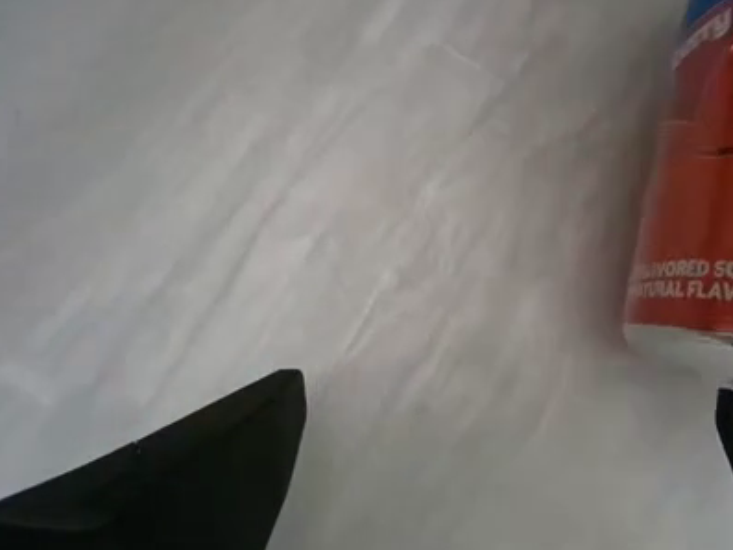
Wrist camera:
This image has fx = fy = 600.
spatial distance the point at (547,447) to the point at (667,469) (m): 0.030
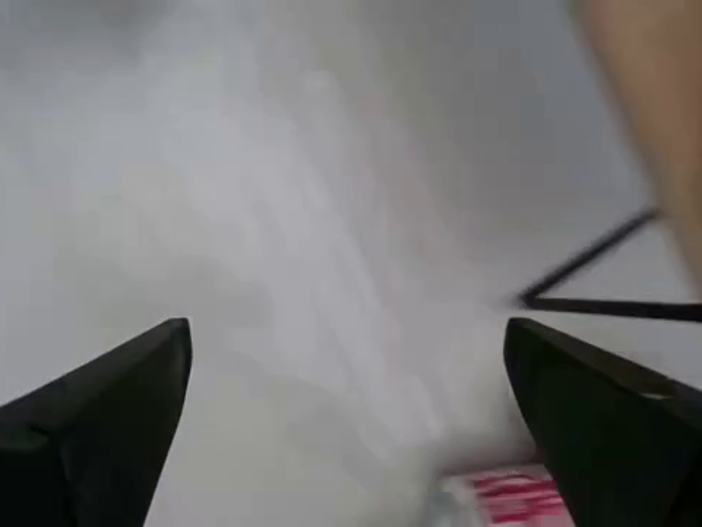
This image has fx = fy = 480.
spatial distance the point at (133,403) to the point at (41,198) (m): 0.260
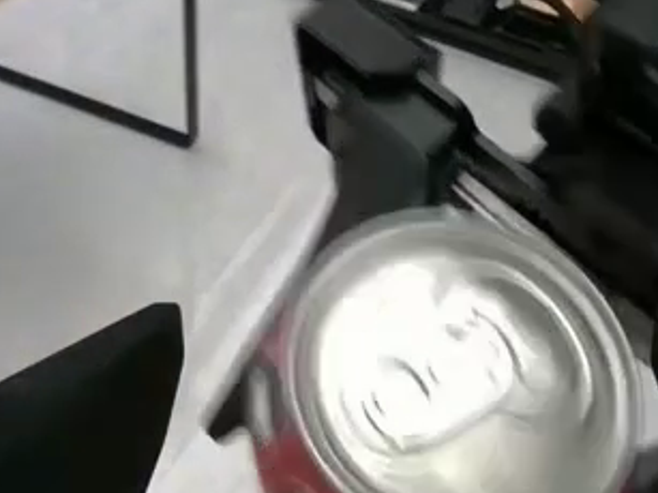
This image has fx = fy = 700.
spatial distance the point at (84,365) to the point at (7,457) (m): 0.019
